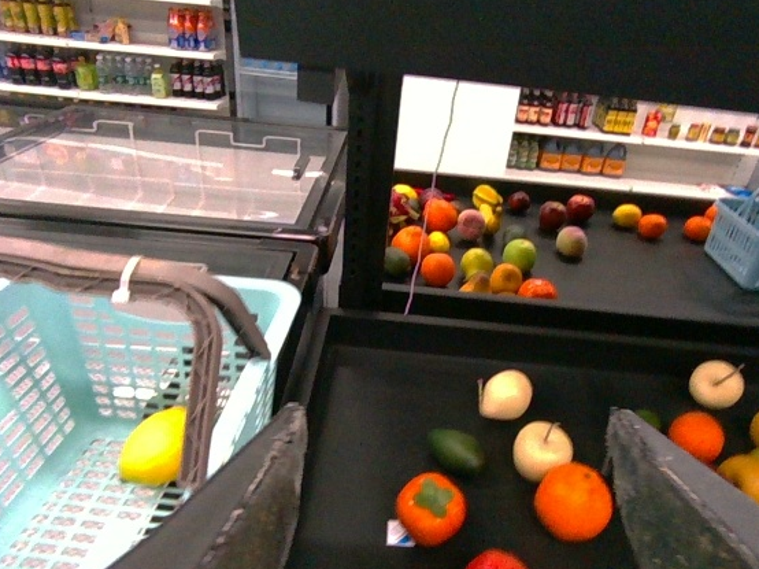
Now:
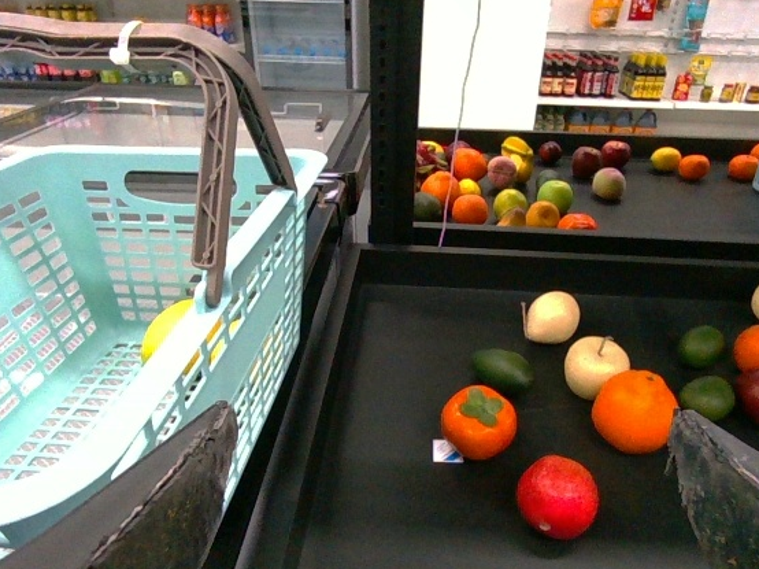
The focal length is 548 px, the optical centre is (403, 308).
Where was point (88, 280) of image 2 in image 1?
[68, 380]
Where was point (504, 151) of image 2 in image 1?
[476, 199]
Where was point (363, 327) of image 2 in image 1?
[329, 394]
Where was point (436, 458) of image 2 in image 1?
[390, 541]
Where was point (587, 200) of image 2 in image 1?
[550, 257]
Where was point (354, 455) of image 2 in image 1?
[313, 536]
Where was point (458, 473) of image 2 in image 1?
[409, 558]
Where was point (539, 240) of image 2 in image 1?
[499, 310]
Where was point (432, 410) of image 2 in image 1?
[389, 488]
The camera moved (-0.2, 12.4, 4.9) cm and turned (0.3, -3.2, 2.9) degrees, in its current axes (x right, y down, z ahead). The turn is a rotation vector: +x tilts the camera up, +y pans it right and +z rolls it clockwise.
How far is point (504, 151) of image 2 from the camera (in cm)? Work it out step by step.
Match in image 1: (476, 199)
Lens distortion: small
With the camera's turn undone = (476, 199) rotated by (-0.3, 3.2, -2.9) degrees = (502, 197)
Disparity in y = 197 - 151 = 46 px
Pixels from centre = 197 - 308 = -111 px
Depth = (focal length * move down - pixels from centre * move ahead) / disparity = (548 * 12.4 - (-111) * 4.9) / 46 = (6795.2 - (-543.9)) / 46 = 7339.1 / 46 = 159.5 cm
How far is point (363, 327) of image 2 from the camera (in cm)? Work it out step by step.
Match in image 1: (329, 394)
Lens distortion: small
With the camera's turn undone = (329, 394) rotated by (-0.3, 3.2, -2.9) degrees = (364, 399)
Disparity in y = 399 - 327 = 72 px
Pixels from centre = 399 - 308 = 91 px
Depth = (focal length * move down - pixels from centre * move ahead) / disparity = (548 * 12.4 - 91 * 4.9) / 72 = (6795.2 - 445.9) / 72 = 6349.3 / 72 = 88.2 cm
